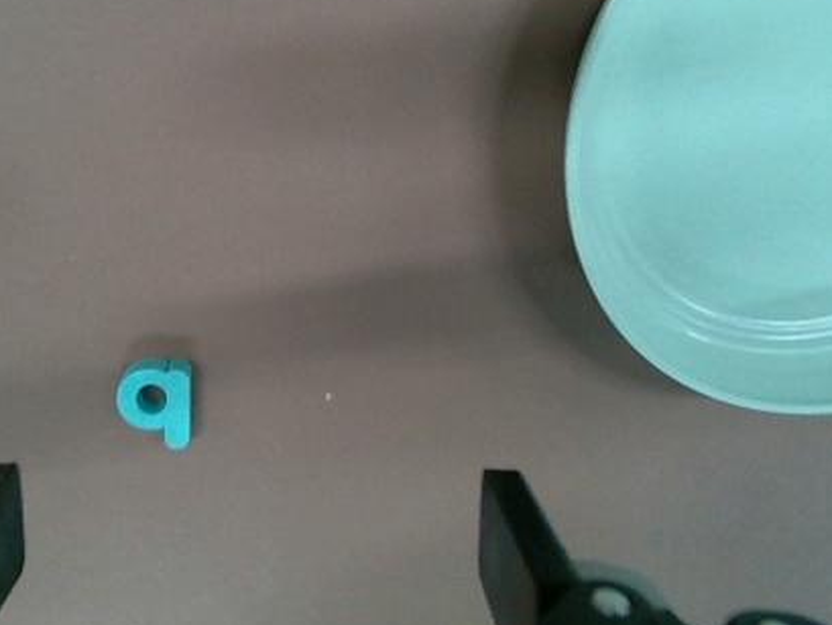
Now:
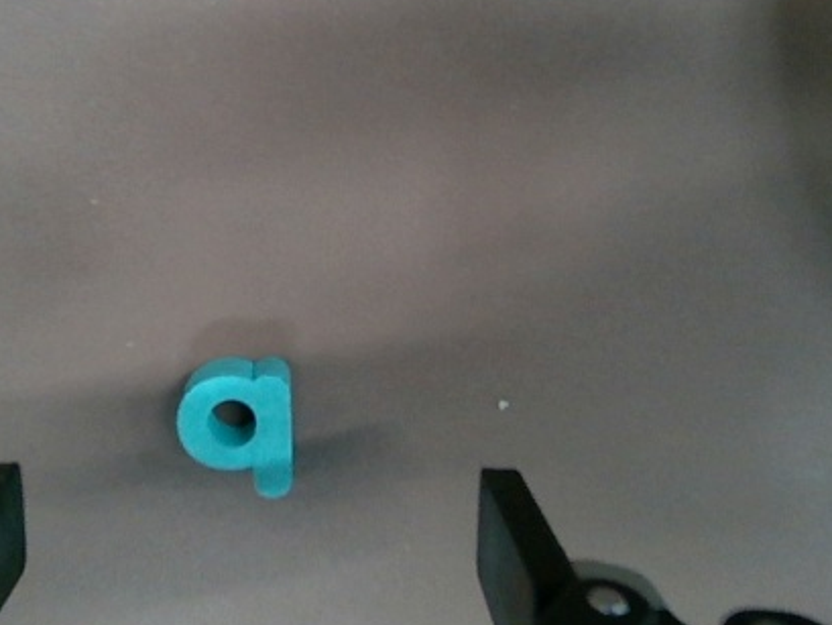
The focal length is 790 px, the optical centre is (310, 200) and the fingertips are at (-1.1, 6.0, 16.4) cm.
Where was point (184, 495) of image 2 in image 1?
[117, 444]
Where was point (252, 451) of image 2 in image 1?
[163, 418]
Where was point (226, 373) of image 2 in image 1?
[150, 367]
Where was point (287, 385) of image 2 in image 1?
[189, 377]
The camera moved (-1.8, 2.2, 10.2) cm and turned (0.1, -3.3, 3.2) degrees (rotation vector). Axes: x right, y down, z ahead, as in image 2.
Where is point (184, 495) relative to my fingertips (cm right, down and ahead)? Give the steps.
In image 1: (117, 444)
Lens distortion: too large to triangulate
Estimated depth ≈ 18.3 cm
Right of the camera = (x - centre x) * depth / focal length = (184 - 310) * 18.3 / 790 = -2.9 cm
Down from the camera = (y - centre y) * depth / focal length = (495 - 200) * 18.3 / 790 = 6.8 cm
From the fingertips = (right, down, depth) - fingertips = (-2.9, 6.8, 18.3) - (-1.1, 6.0, 16.4) = (-1.8, 0.8, 1.9) cm
Is that point where the fingertips would close? no
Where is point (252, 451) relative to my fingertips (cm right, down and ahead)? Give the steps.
In image 1: (163, 418)
Lens distortion: small
Corrected for the turn = (163, 418) rotated by (-0.1, 3.3, -3.2) degrees = (222, 424)
Shift in x = 222 - 252 = -30 px
Pixels from centre = 222 - 310 = -88 px
Depth = (focal length * move right - pixels from centre * move ahead) / shift = (790 * (-1.8) - (-88) * 10.2) / (-30) = (-1422 - (-897.6)) / (-30) = -524.4 / (-30) = 17.5 cm
Right of the camera = (x - centre x) * depth / focal length = (252 - 310) * 17.5 / 790 = -1.3 cm
Down from the camera = (y - centre y) * depth / focal length = (451 - 200) * 17.5 / 790 = 5.6 cm
From the fingertips = (right, down, depth) - fingertips = (-1.3, 5.6, 17.5) - (-1.1, 6.0, 16.4) = (-0.2, -0.4, 1.1) cm
Is that point where the fingertips would close? maybe
